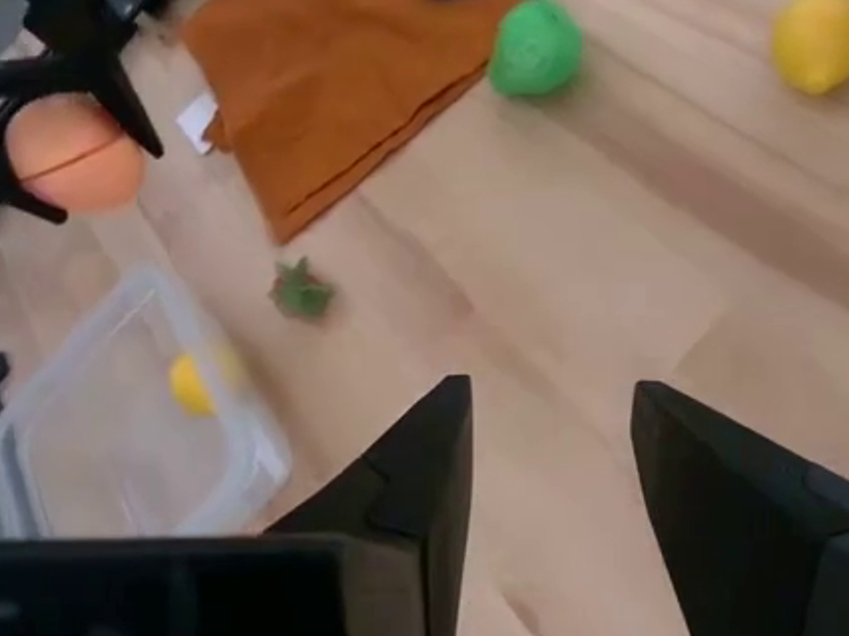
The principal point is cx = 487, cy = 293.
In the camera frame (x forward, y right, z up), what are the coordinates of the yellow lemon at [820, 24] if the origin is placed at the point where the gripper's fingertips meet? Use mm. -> 184, 144, 143
